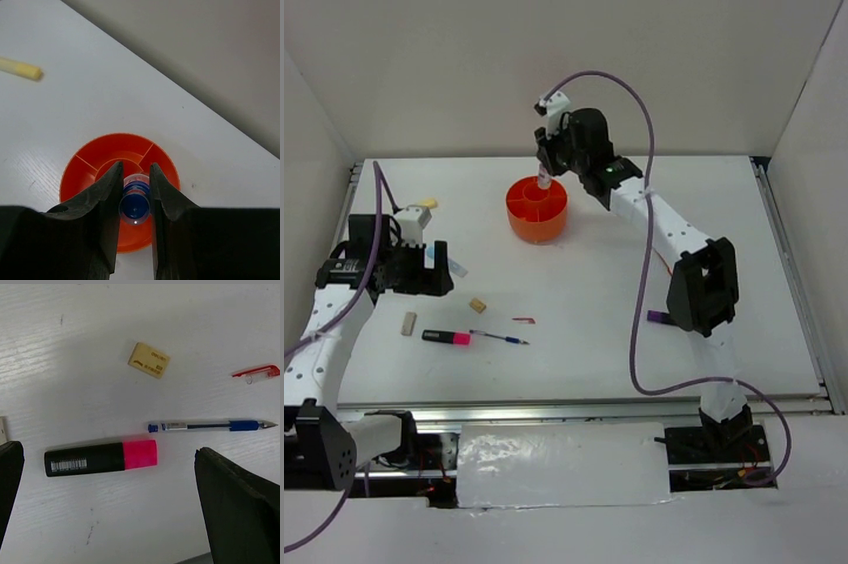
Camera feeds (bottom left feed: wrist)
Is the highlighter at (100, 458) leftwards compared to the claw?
Yes
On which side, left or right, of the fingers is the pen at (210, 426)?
Right
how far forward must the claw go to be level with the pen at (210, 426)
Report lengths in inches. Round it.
About 4 inches
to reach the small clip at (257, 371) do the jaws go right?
Yes
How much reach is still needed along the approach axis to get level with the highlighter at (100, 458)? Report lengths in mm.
About 74 millimetres
